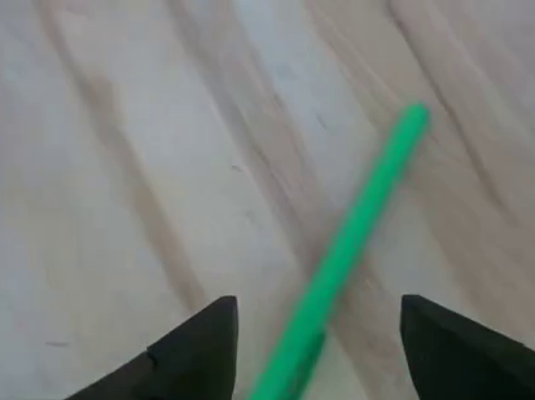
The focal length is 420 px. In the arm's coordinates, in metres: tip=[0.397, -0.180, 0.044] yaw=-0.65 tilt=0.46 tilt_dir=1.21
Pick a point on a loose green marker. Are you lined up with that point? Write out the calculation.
Loose green marker: at (337, 271)
Spot straight below the gripper: (322, 300)
Error right in the picture ~ 0.005 m
Error up in the picture ~ 0.010 m
Picture right, in the arm's axes = (cos(yaw), sin(yaw)) = (cos(-0.65), sin(-0.65)) = (0.796, -0.605)
Picture up, in the arm's axes = (-sin(yaw), cos(yaw)) = (0.605, 0.796)
Move = error right * picture right + error up * picture up = 0.005 * (0.796, -0.605) + 0.010 * (0.605, 0.796) = (0.010, 0.005) m
New position = tip + move = (0.397, -0.180) + (0.010, 0.005) = (0.407, -0.175) m
Distance to move = sqrt(0.010**2 + 0.005**2) = 0.011 m
Lined up (within 0.02 m)? 0.011 < 0.02, so yes
